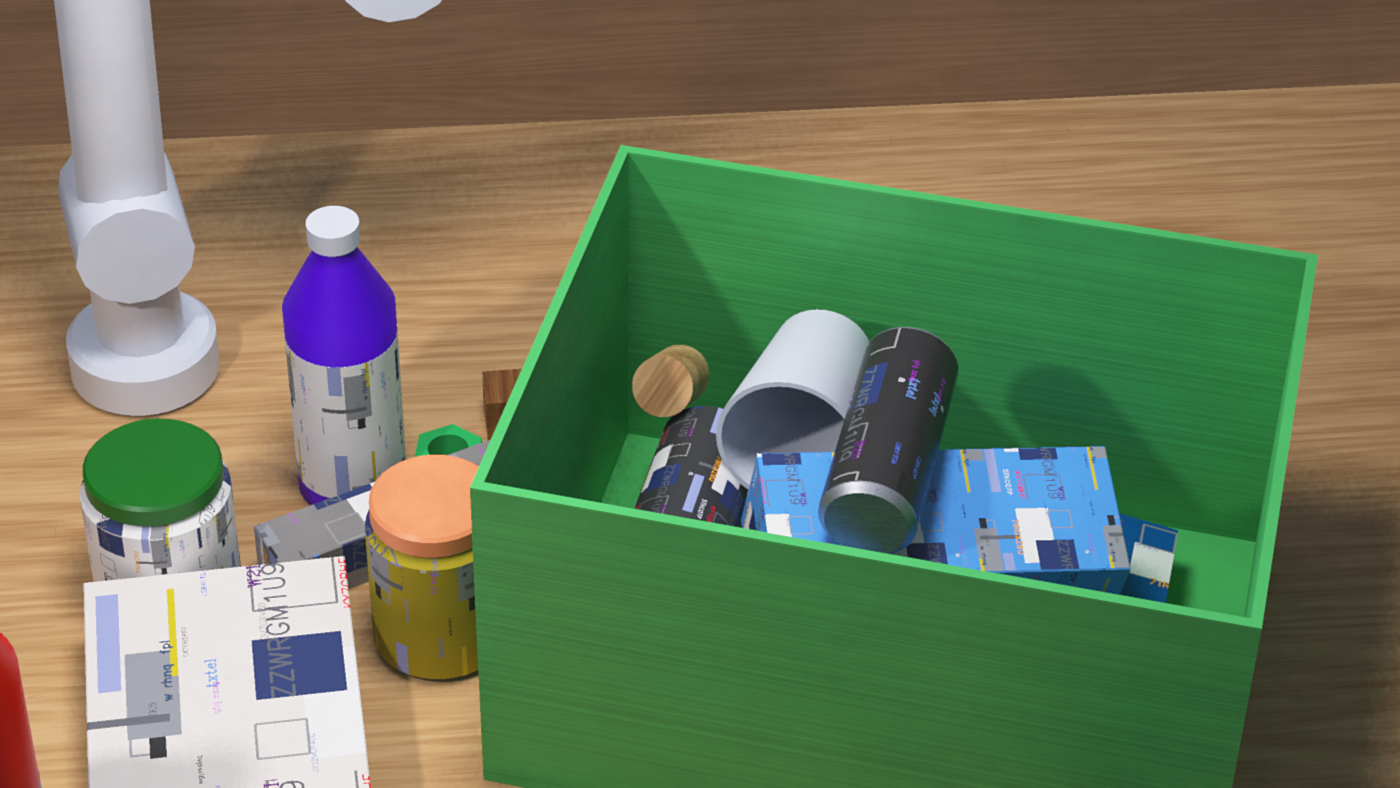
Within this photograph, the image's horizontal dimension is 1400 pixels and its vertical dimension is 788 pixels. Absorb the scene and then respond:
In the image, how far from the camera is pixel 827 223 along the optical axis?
1.797 m

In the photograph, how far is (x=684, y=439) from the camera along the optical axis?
1.766 m

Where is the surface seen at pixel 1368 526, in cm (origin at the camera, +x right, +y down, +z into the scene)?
(40.4, 8.0, 189.1)

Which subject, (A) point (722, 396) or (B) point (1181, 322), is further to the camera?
(A) point (722, 396)

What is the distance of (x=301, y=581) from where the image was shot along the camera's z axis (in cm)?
176.8

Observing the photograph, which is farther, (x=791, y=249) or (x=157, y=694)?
(x=791, y=249)

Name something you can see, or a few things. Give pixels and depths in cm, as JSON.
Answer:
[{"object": "jar", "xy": [423, 567], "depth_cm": 172.0}, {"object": "cup", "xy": [788, 413], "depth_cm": 180.4}]

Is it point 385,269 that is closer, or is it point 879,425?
point 879,425

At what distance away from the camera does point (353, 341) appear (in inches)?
70.67

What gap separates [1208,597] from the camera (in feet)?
6.034

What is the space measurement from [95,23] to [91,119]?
68mm

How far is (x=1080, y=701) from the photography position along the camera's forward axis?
1577mm

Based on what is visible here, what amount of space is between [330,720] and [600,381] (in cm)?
27.2

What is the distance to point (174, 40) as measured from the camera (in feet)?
11.156

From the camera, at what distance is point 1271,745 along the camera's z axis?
175.5 cm

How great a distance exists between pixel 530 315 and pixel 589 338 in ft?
0.837

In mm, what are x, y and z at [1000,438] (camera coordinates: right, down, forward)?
(180, 27, 1871)

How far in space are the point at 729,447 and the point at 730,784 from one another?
0.635 feet
